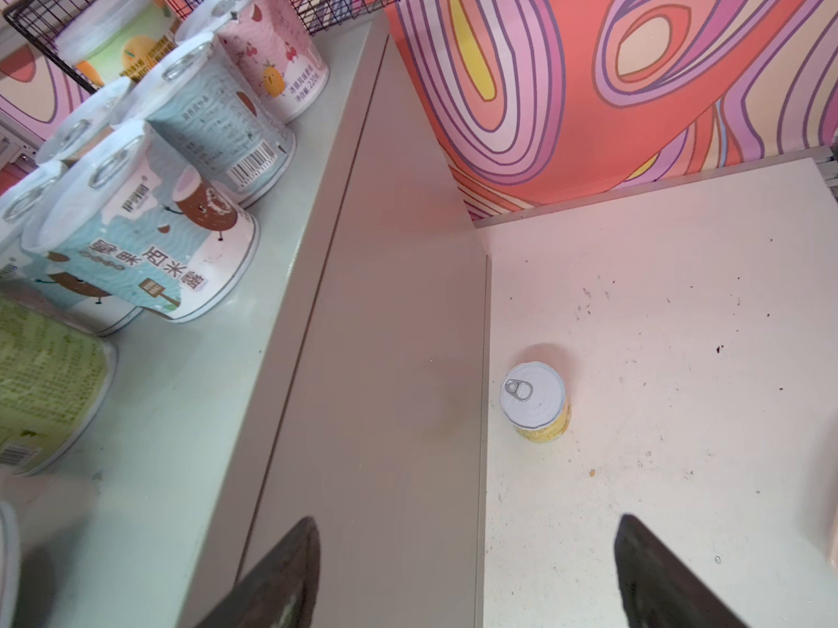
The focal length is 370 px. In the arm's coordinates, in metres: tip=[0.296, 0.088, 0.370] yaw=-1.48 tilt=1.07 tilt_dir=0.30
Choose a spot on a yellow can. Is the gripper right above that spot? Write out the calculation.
Yellow can: at (534, 400)
Going straight down, the gripper lands at: (577, 562)
Gap right in the image ≈ -0.017 m
Gap up in the image ≈ 0.146 m
Image right, in the arm's axes = (cos(yaw), sin(yaw)) = (cos(-1.48), sin(-1.48)) = (0.091, -0.996)
Image up, in the arm's axes = (-sin(yaw), cos(yaw)) = (0.996, 0.091)
Move = gap right * image right + gap up * image up = -0.017 * (0.091, -0.996) + 0.146 * (0.996, 0.091) = (0.144, 0.030) m
New position = tip + move = (0.296, 0.088) + (0.144, 0.030) = (0.440, 0.118) m
Distance to move = sqrt(0.144^2 + 0.030^2) = 0.147 m
Lined up (within 0.02 m)? 0.147 >= 0.02, so no
